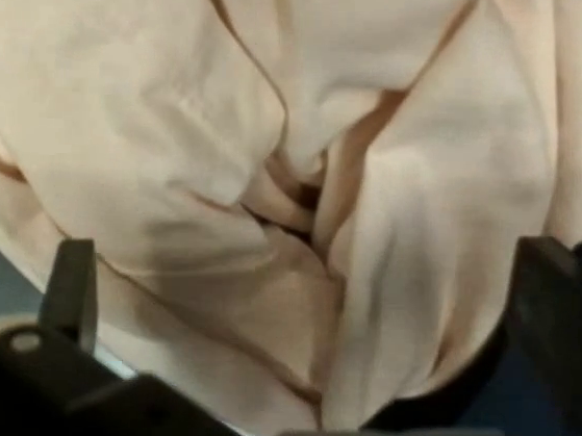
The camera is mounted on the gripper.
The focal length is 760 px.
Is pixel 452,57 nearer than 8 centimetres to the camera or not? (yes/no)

No.

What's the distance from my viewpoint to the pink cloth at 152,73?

17.2 centimetres.

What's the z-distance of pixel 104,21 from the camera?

Close to 16.8 centimetres.

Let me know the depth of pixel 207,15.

About 17.4 centimetres from the camera.

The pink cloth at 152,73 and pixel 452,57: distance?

6.6 centimetres

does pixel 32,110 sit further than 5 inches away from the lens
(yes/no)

Yes.

